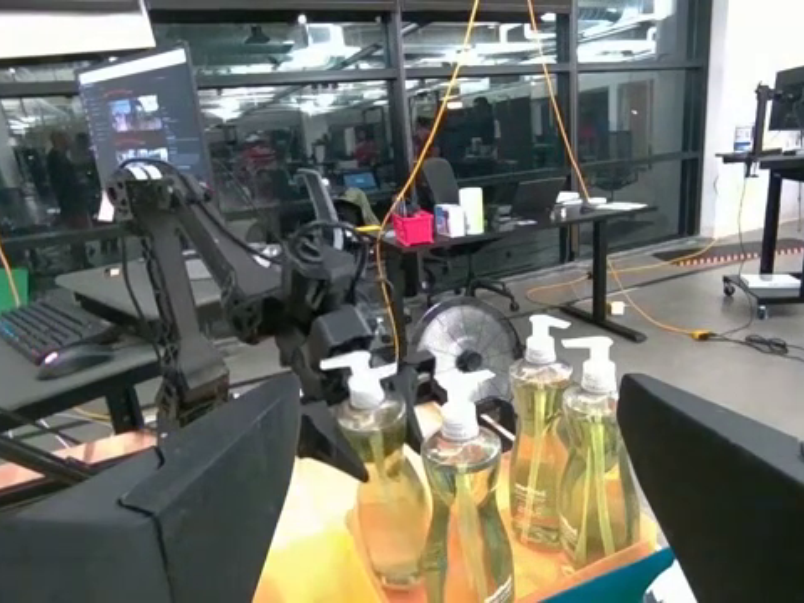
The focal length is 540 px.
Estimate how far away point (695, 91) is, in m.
5.193
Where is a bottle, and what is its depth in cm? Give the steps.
Position in the image: (538, 371)
Opposite edges: (541, 315), (541, 548)
Size in pixels = 548 − 315 = 233 px
Real size ≈ 24.1 cm
Depth = focal length × real size ÷ size in pixels = 540 × 24.1 ÷ 233 = 55.9 cm
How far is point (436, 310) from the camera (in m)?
2.446
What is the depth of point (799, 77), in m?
3.358
